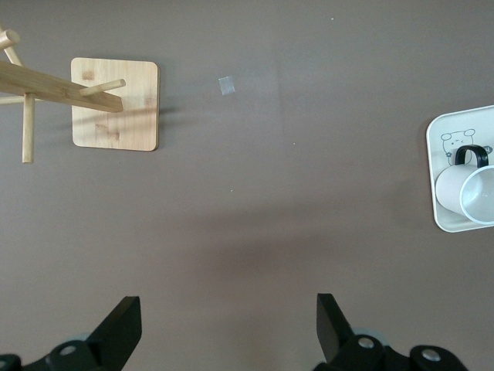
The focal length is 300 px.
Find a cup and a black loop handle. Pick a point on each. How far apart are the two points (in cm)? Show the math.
Cup: at (464, 185), depth ≈ 47.2 cm
Black loop handle: at (481, 154), depth ≈ 47.3 cm
Offset in the image plane ≈ 5.8 cm
Depth offset = 47.3 − 47.2 = 0.1 cm
Distance = √(offset in the image plane² + depth offset²) = √(5.8² + 0.1²) = 5.8 cm
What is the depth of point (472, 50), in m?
0.51
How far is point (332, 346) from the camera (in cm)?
12.1
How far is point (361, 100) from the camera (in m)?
0.53
